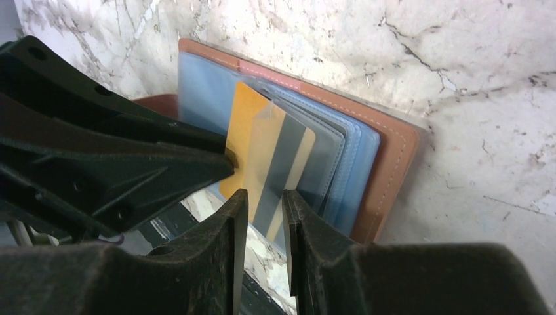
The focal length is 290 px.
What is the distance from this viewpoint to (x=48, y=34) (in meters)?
0.40

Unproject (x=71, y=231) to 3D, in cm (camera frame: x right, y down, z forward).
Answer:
(-11.6, 4.0, 15.7)

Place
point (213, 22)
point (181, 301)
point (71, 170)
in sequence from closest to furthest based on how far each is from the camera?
point (181, 301) < point (71, 170) < point (213, 22)

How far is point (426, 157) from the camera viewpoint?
108 mm

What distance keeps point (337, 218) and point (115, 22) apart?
0.830ft

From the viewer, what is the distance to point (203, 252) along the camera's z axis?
0.223ft

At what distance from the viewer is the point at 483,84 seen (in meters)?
0.09

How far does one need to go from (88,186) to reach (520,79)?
191mm

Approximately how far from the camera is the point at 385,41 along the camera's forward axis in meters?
0.10

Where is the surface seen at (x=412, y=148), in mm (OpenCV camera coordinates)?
(50, -4, 108)

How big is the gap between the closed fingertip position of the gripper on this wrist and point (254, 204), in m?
0.03

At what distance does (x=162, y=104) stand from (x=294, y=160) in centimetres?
12.1

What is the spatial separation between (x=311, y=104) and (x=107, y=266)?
4.43 inches

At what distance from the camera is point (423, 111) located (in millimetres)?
104

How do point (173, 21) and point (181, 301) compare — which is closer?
point (181, 301)

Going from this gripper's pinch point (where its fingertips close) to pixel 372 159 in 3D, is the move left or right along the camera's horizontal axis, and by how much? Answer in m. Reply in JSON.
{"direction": "right", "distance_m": 0.046}

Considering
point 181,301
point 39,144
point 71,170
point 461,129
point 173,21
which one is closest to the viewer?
point 181,301

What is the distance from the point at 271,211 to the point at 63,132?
11.1 cm

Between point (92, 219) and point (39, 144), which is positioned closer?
point (39, 144)

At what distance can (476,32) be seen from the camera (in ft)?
0.28

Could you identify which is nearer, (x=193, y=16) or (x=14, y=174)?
(x=14, y=174)

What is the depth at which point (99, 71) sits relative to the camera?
0.31 metres

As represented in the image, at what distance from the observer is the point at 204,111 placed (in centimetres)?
18.4

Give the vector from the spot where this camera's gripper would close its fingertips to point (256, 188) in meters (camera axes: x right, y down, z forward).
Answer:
(-0.007, -0.001, 0.020)

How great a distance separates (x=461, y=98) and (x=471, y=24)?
0.02m

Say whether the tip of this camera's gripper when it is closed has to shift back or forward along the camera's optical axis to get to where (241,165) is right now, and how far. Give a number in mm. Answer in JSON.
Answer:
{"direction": "forward", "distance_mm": 22}

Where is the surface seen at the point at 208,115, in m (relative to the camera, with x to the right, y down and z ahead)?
(-0.046, -0.028, 0.182)
